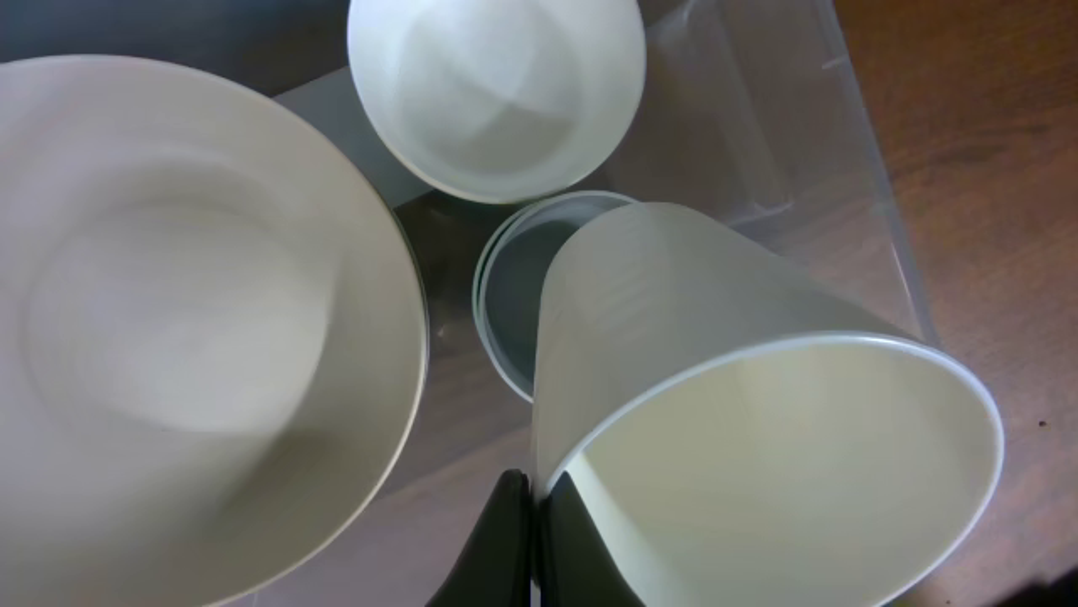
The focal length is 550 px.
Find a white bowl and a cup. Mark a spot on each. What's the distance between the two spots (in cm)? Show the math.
White bowl: at (499, 83), depth ≈ 26.2 cm
Cup: at (772, 439), depth ≈ 14.0 cm
Difference in the image plane ≈ 16.2 cm
Depth difference = 26.2 - 14.0 = 12.2 cm
Total distance = √(difference in the image plane² + depth difference²) = √(16.2² + 12.2²) = 20.3 cm
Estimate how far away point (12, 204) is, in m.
0.208
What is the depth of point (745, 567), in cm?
12.4
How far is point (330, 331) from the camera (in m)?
0.255
